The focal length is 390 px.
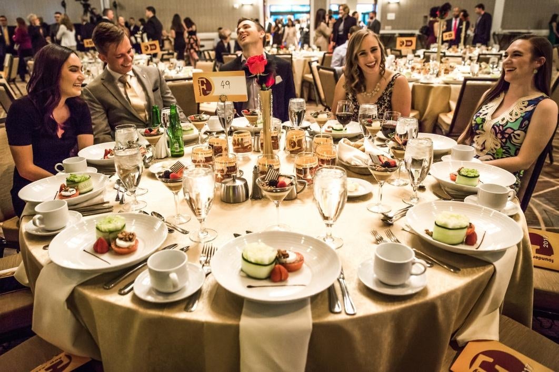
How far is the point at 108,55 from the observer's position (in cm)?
262

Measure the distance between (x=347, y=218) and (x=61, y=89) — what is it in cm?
178

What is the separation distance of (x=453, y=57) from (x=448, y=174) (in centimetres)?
579

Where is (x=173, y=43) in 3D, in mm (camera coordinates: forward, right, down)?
(10227, -2763, -3741)

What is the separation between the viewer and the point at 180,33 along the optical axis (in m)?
9.88

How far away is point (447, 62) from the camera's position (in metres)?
5.92

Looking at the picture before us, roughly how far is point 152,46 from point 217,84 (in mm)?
4871

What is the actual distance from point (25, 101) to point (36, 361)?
1423 mm

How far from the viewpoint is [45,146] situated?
7.18 feet

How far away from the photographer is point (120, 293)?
3.17 feet

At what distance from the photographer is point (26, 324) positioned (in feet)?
4.93

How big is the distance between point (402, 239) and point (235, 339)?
0.61m

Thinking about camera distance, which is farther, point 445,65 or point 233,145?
point 445,65

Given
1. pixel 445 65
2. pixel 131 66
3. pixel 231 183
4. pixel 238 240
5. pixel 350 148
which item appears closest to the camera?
pixel 238 240

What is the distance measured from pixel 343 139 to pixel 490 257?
0.91 meters

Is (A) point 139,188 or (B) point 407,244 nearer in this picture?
(B) point 407,244

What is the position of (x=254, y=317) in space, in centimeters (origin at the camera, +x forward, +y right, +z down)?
(88, -6, 30)

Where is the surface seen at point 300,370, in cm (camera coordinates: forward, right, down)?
(90, 5, 42)

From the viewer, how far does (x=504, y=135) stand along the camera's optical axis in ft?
7.30

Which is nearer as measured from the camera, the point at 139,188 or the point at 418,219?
the point at 418,219

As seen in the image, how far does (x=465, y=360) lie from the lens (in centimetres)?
117

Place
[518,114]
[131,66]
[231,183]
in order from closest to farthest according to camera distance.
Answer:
[231,183] → [518,114] → [131,66]

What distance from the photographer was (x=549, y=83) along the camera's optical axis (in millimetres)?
2197
